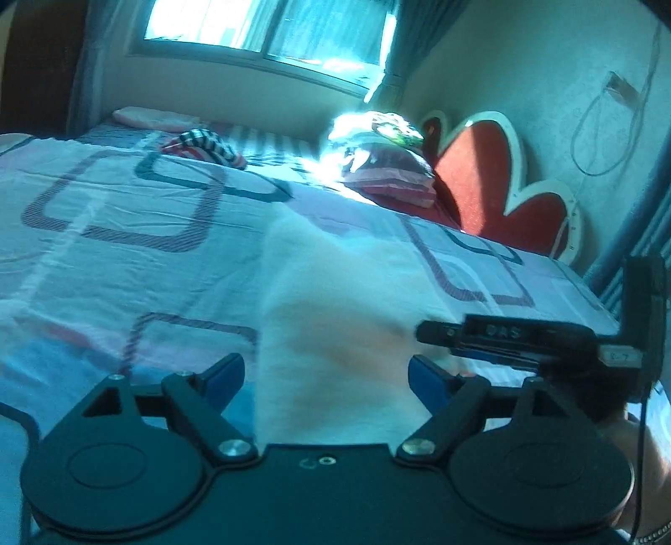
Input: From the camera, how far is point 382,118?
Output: I'd say 59.2 inches.
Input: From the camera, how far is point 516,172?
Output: I'd say 43.7 inches.
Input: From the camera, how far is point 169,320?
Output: I'd say 9.0 inches.
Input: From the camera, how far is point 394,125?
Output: I'd say 57.3 inches.
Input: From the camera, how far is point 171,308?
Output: I'd say 9.3 inches.
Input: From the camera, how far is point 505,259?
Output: I'd say 24.0 inches.
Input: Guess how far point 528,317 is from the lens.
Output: The depth is 17.5 inches.
